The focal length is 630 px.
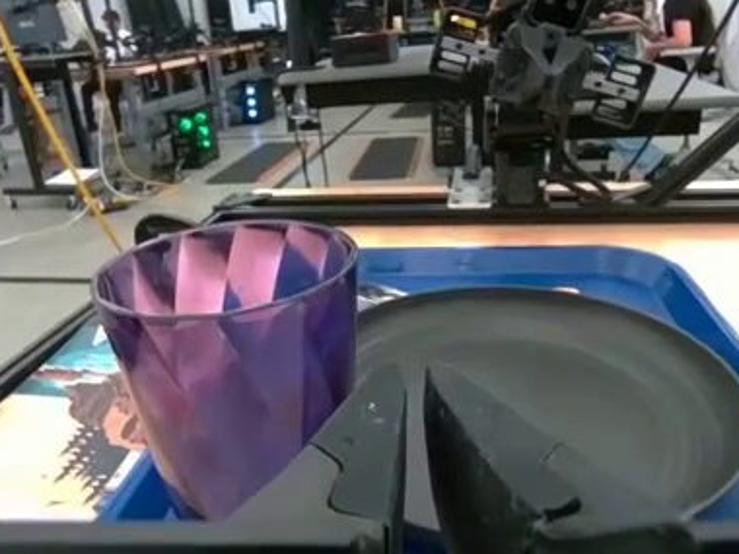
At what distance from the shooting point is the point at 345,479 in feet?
0.22

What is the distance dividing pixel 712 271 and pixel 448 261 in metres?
0.24

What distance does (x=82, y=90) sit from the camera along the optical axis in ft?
15.96

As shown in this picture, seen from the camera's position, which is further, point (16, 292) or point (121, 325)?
point (16, 292)

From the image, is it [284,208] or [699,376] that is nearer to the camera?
[699,376]

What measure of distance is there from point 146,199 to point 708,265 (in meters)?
4.39

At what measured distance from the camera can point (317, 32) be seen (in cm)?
121.0

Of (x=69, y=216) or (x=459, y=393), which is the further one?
(x=69, y=216)

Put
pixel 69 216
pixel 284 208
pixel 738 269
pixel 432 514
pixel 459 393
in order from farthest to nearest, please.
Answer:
pixel 69 216 → pixel 284 208 → pixel 738 269 → pixel 432 514 → pixel 459 393

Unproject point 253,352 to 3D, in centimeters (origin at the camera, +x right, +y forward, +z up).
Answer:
(-3.6, 19.3, -2.3)

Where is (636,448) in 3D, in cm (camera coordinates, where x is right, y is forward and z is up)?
(14.5, 34.2, -9.3)

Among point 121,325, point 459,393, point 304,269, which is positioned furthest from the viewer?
point 304,269

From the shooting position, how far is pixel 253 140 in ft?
19.70

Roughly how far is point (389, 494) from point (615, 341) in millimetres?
392

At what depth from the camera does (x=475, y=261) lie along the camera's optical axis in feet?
2.00

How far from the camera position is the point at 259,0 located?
5.76 meters

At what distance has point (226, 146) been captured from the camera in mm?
5948

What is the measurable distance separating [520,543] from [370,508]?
0.61 inches

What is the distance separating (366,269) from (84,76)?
15.975 ft

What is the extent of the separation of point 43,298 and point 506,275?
2.95 metres

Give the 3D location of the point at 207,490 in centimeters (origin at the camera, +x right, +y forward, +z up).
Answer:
(-5.6, 21.2, -7.3)

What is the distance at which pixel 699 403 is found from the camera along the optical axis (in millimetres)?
355

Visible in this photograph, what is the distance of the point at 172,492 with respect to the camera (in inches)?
8.81
